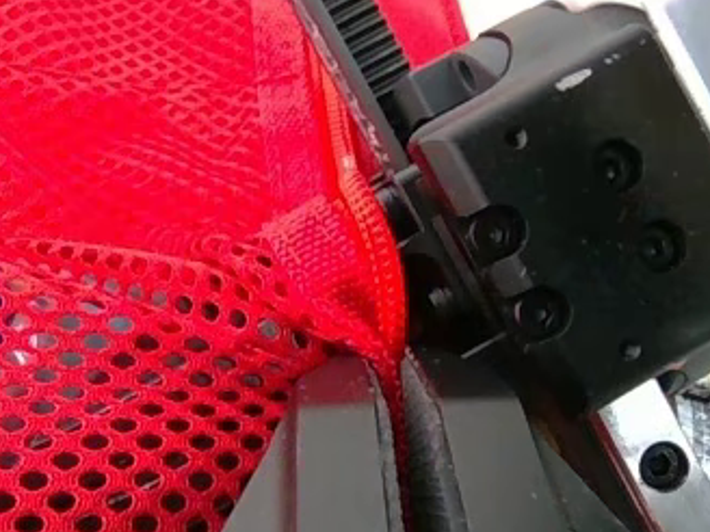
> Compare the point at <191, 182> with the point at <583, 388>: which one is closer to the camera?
The point at <583, 388>
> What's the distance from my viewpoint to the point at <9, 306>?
9.9 cm
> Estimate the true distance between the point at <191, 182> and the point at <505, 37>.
4.9 cm
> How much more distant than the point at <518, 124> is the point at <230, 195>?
3.7 cm
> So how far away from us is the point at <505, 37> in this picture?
10.4 cm
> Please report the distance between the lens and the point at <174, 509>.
8.7 cm
